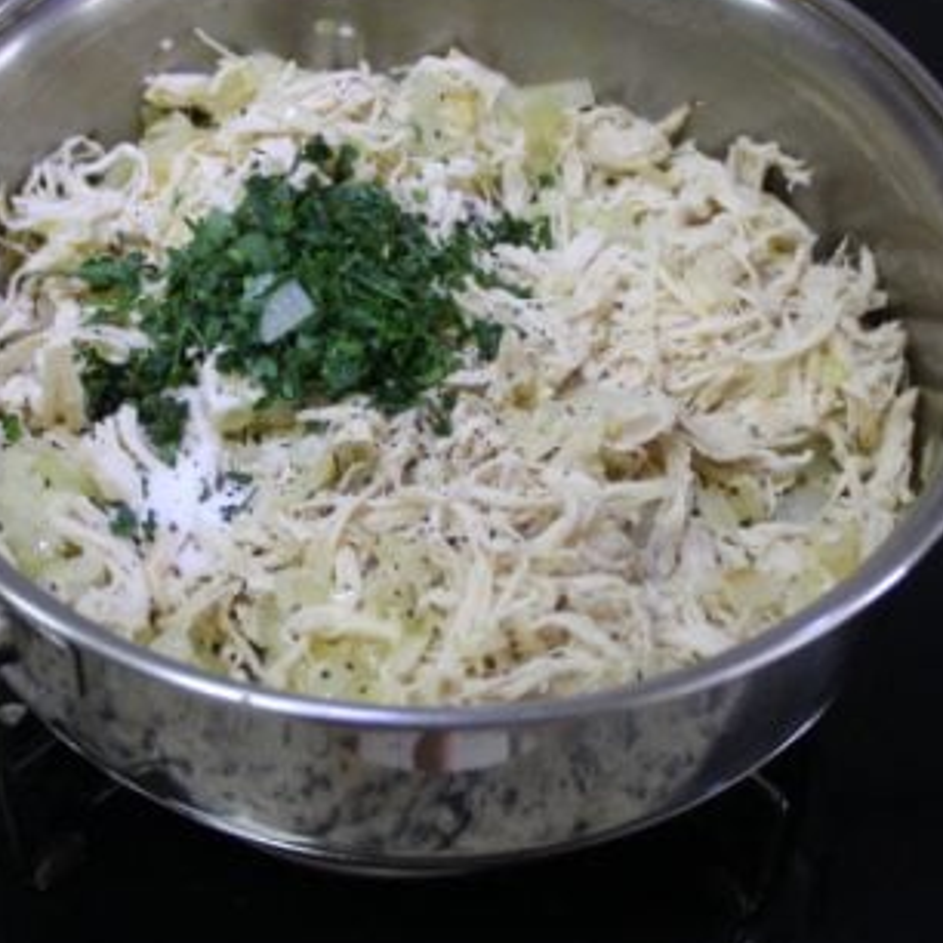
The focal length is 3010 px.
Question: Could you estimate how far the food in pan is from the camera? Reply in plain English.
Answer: Around 630 millimeters.

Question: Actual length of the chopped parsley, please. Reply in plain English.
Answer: That's around 101 millimeters.

